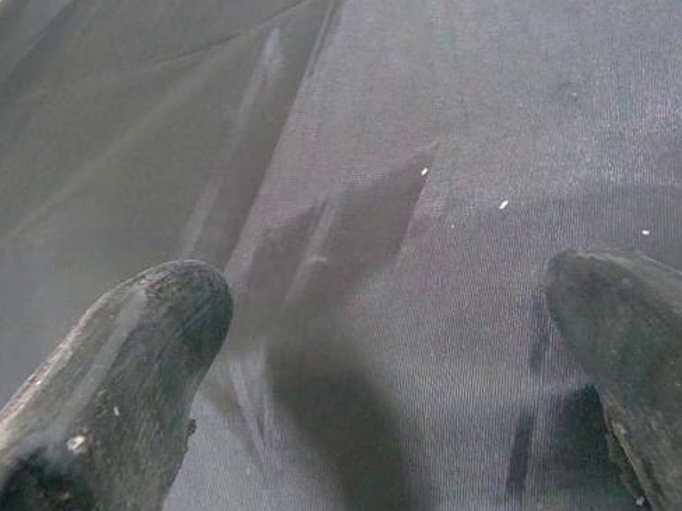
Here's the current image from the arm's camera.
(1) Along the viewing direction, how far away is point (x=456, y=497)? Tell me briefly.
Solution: Around 10.7 centimetres.
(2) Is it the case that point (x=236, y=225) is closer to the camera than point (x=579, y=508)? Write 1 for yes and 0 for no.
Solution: 0
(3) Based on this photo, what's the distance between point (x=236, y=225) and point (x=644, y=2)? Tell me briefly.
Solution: Close to 12.7 centimetres.
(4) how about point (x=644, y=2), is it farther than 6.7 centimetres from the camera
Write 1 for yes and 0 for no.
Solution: 1
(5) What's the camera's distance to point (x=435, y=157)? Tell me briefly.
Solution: 14.9 centimetres.
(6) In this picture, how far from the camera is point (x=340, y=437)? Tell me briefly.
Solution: That's 12.1 centimetres.
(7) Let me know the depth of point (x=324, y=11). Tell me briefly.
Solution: 19.4 centimetres.
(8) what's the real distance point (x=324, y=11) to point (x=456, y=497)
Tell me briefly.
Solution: Best guess: 15.9 centimetres.
